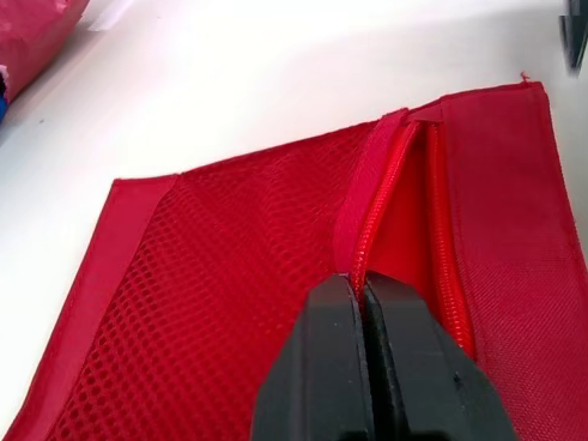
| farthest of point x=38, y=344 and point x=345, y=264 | Point x=38, y=344 |
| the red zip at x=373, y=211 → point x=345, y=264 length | 1.6 cm |
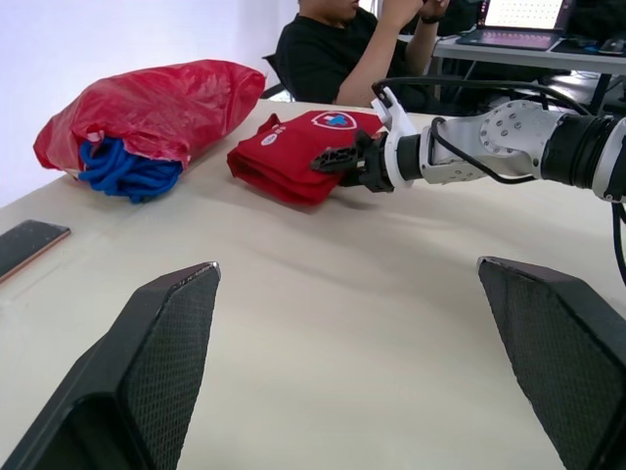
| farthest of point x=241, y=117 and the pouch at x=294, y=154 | Point x=241, y=117 |
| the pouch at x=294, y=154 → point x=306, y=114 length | 10.0 cm |
